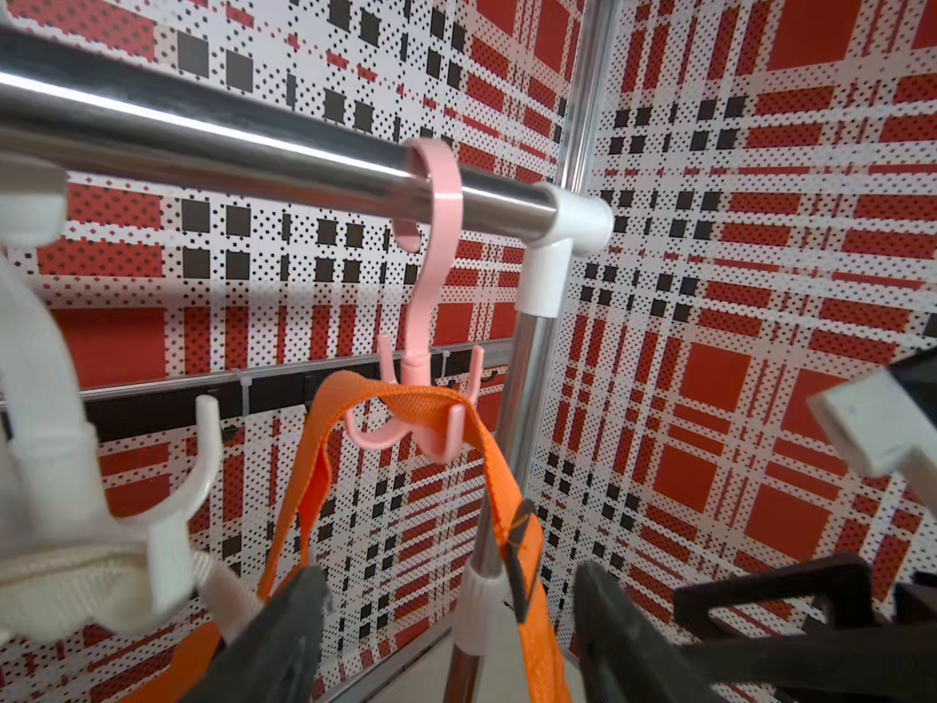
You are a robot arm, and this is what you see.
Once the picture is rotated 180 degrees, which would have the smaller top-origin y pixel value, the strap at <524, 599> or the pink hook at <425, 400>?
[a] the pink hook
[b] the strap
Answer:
[b]
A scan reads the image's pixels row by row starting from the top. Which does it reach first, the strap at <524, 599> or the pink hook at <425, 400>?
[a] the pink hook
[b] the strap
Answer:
[a]
